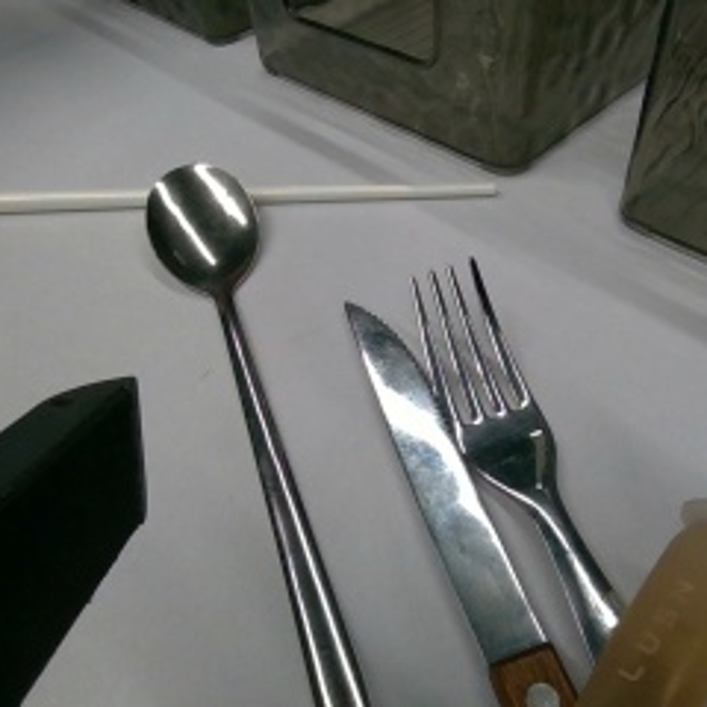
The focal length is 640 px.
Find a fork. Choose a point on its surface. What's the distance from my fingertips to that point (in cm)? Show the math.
Where the fingertips would meet: pixel (421, 391), depth ≈ 11.2 cm
Fork: pixel (499, 425), depth ≈ 15.9 cm
Forward = object depth - fingertip depth = 15.9 - 11.2 = 4.7 cm
Right of the fingertips ≈ 2.3 cm
Down from the fingertips ≈ 1.1 cm
Straight-line distance = sqrt(forward^2 + right^2 + down^2) = sqrt(4.7^2 + 2.3^2 + 1.1^2) = 5.3 cm
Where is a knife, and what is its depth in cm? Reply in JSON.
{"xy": [528, 679], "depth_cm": 11.7}
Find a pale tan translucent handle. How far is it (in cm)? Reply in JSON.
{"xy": [690, 620], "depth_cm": 10.6}
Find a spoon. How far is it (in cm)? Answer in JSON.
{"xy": [198, 207], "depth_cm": 21.1}
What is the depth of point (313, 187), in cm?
23.5
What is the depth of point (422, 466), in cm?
15.3
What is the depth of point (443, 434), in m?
0.159
